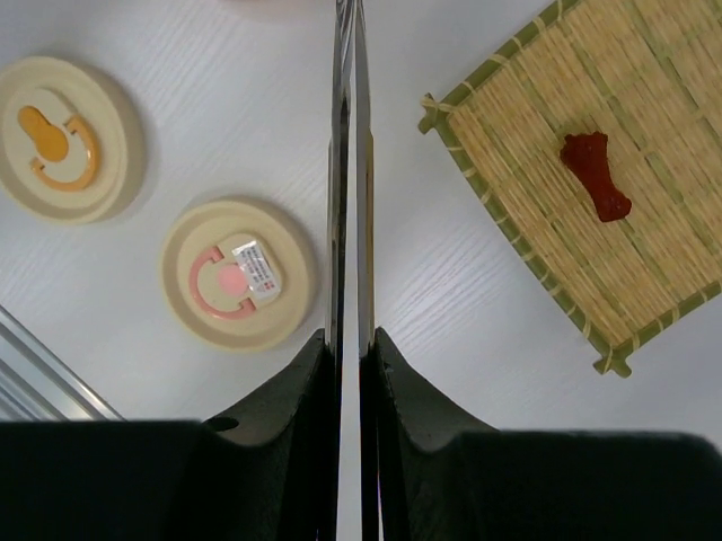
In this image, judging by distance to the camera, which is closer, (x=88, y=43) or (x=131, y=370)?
(x=88, y=43)

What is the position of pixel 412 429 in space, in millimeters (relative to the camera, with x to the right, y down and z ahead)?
(8, 23, 66)

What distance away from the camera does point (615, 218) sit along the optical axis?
27.9 centimetres

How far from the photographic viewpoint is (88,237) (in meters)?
0.34

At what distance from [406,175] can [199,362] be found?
221mm

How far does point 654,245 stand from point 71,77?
40.4cm

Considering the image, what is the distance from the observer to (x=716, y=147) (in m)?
0.27

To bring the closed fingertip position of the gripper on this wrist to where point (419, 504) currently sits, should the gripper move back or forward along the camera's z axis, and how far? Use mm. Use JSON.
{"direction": "back", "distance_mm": 93}

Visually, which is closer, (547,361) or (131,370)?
(547,361)

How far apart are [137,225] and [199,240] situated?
2.26 inches

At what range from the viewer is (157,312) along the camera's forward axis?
351 millimetres

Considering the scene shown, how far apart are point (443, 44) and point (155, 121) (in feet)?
0.67

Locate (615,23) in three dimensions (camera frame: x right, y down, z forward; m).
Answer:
(0.148, -0.147, 0.255)

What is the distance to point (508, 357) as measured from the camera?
32.3 cm

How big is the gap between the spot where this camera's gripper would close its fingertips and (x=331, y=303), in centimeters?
17.0

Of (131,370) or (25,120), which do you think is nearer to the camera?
(25,120)

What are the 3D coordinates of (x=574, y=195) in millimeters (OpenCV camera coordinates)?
(138, -51, 283)

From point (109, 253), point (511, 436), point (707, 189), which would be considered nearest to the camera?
point (511, 436)

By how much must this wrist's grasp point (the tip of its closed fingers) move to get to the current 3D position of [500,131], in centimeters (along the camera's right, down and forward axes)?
(9.0, -10.9, 12.5)

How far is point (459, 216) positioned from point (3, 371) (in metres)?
0.41

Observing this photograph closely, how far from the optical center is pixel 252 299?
0.32 metres

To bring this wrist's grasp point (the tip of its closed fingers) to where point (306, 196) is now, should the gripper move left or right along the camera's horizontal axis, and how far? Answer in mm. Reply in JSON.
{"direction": "left", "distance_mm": 35}

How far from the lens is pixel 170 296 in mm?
329

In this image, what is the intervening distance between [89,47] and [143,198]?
4.22 inches

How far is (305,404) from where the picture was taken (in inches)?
3.26

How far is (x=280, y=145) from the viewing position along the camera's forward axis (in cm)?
30.4

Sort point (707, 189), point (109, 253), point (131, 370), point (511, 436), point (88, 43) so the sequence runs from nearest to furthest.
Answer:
point (511, 436), point (707, 189), point (88, 43), point (109, 253), point (131, 370)
